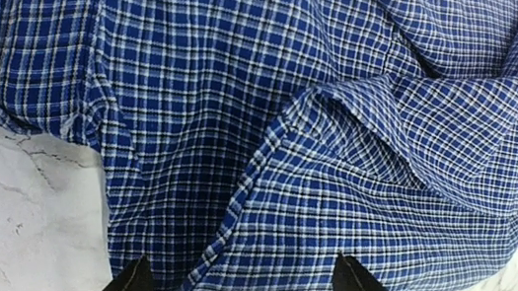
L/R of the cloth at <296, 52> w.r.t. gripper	Right
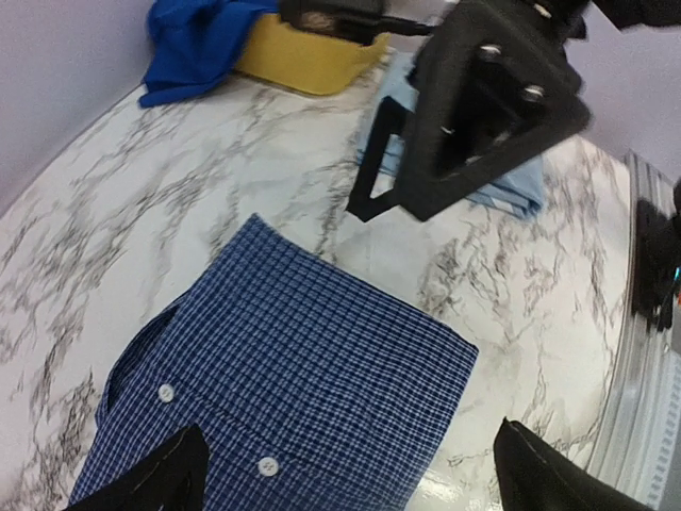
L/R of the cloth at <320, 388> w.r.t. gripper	Left
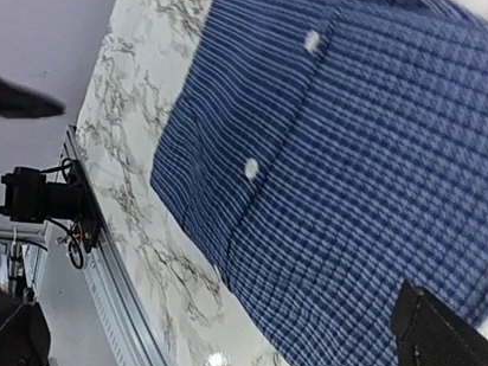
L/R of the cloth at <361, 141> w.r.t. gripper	Right
